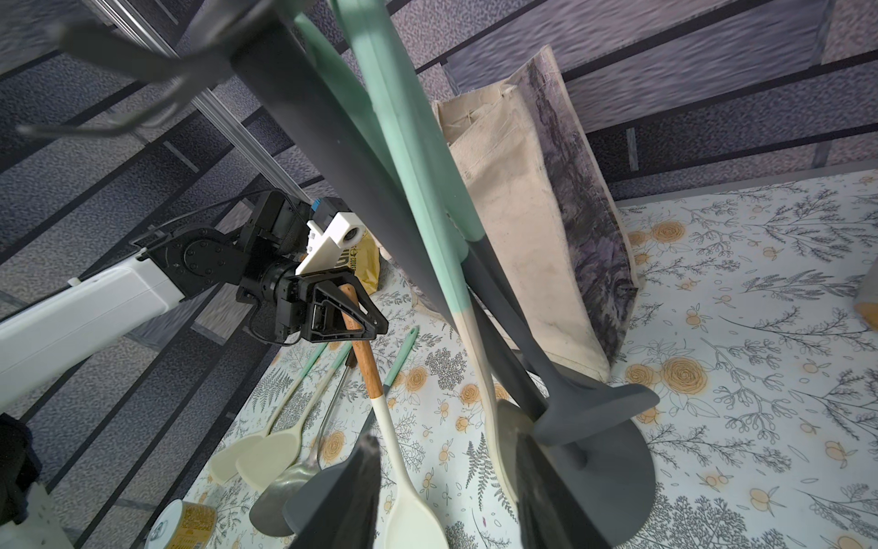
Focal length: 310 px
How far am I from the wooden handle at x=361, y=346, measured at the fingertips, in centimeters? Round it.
roughly 27 centimeters
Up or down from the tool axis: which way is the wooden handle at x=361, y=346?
down
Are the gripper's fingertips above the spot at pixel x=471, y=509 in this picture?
yes
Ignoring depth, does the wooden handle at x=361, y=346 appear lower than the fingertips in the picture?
no
